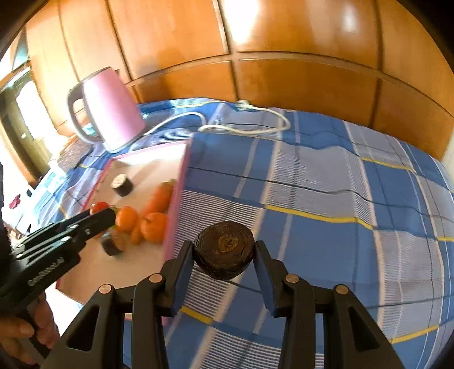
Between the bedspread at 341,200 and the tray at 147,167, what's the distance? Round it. 34 cm.
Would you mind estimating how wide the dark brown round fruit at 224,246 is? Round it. 4 cm.
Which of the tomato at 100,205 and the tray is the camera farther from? The tray.
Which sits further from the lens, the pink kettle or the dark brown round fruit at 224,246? The pink kettle.
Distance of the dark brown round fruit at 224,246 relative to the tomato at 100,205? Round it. 13 cm.
